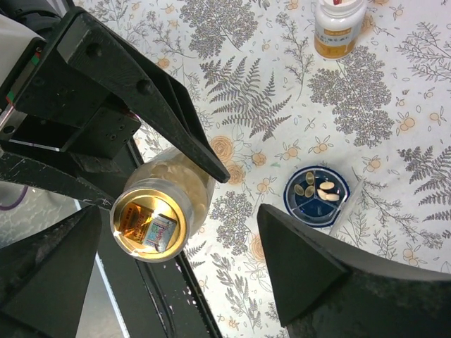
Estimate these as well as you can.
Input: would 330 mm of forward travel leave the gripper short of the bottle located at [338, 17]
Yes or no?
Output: no
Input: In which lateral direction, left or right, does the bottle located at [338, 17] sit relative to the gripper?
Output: right
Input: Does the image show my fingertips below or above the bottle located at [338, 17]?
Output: below
